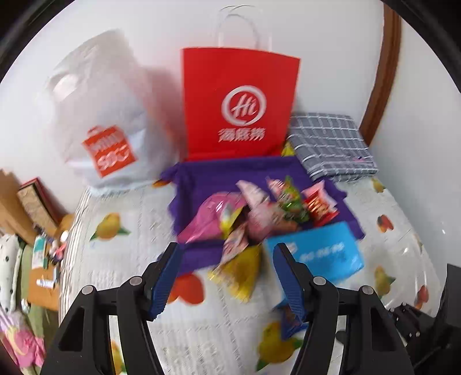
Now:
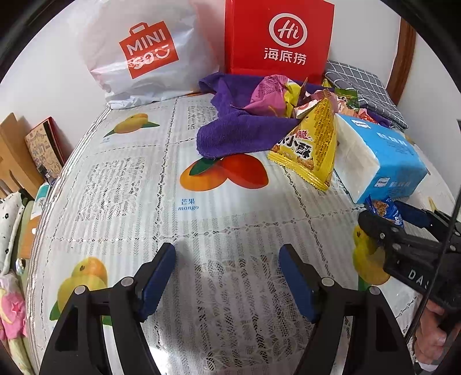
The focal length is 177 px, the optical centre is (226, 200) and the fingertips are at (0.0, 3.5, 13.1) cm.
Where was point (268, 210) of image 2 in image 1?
[201, 319]
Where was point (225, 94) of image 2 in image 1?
[180, 201]
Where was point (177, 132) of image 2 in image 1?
[144, 245]
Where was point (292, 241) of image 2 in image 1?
[214, 340]
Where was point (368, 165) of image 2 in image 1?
[278, 290]
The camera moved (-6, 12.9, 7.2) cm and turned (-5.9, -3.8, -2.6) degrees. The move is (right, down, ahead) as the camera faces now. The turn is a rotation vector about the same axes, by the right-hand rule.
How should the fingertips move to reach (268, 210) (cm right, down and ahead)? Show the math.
Same point in image 1: (201, 319)
Lens distortion: too large to triangulate
Depth: about 14.2 cm
Right of the camera = (x - centre x) * depth / focal length = (268 - 226) * 14.2 / 177 = 3.4 cm
Down from the camera = (y - centre y) * depth / focal length = (210 - 200) * 14.2 / 177 = 0.8 cm
From the fingertips = (right, down, depth) - fingertips = (3.4, 0.8, 14.2) - (0.0, 3.5, 13.1) = (3.4, -2.7, 1.1) cm
Between the fingers? no
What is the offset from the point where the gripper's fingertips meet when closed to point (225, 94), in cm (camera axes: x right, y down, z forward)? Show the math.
Same point in image 1: (180, 201)
Lens distortion: too large to triangulate
Depth: about 21.8 cm
Right of the camera: about -0.2 cm
Down from the camera: about -14.9 cm
From the fingertips = (right, down, depth) - fingertips = (-0.2, -14.9, 21.8) - (0.0, 3.5, 13.1) = (-0.2, -18.4, 8.7) cm
Between the fingers? no
